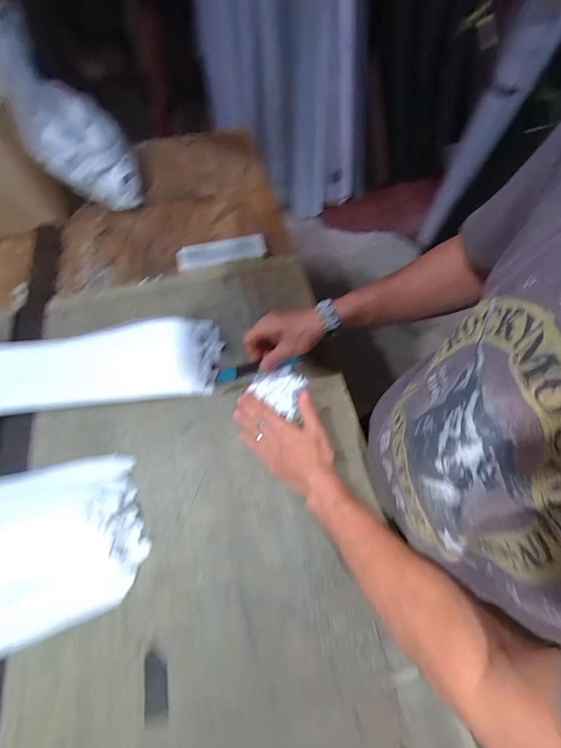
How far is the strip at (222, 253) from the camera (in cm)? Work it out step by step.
Endpoints: (176, 260), (266, 244)
Actual span ≈ 19.1 cm
Span in the image = √((266 − 176)² + (260 − 244)²) = 91 px
Focal length ≈ 320 px
Depth = focal length × actual span ÷ span in the image = 320 × 19.1 ÷ 91 = 67.2 cm
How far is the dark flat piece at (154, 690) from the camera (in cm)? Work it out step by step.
Endpoints: (154, 649), (154, 722)
Actual span ≈ 8.3 cm
Span in the image = 722 − 649 = 73 px
Depth = focal length × actual span ÷ span in the image = 320 × 8.3 ÷ 73 = 36.4 cm
